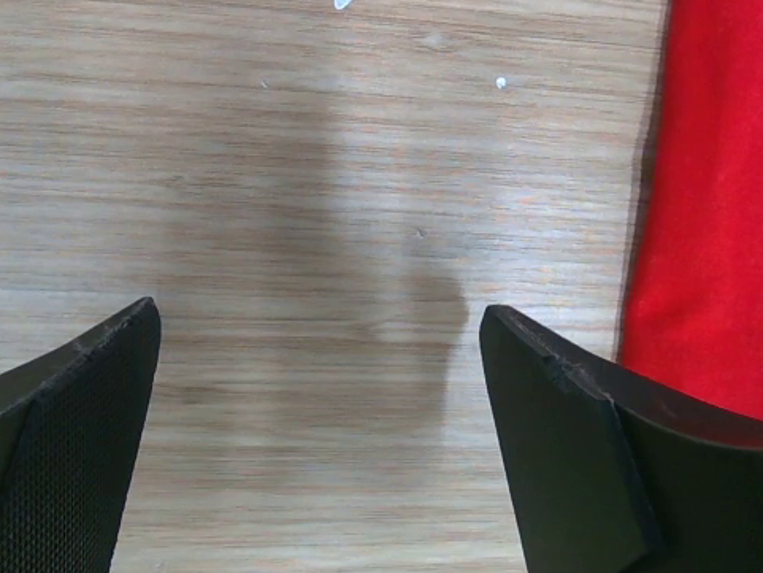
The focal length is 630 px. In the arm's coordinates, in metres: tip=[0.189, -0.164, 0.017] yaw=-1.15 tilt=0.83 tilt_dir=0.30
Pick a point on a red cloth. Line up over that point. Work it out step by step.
Red cloth: at (735, 321)
Spot straight below the gripper: (321, 316)
Gap right in the picture ≈ 0.113 m
Gap up in the picture ≈ -0.004 m
Picture right, in the arm's axes = (cos(yaw), sin(yaw)) = (cos(-1.15), sin(-1.15)) = (0.408, -0.913)
Picture up, in the arm's axes = (-sin(yaw), cos(yaw)) = (0.913, 0.408)
Move = gap right × picture right + gap up × picture up = 0.113 × (0.408, -0.913) + (-0.004) × (0.913, 0.408) = (0.042, -0.105) m
Target = tip + move = (0.189, -0.164) + (0.042, -0.105) = (0.231, -0.269) m
Length of the move = √(0.042² + (-0.105)²) = 0.113 m
Lined up to begin with (within 0.02 m)? 0.113 ≥ 0.02, so no
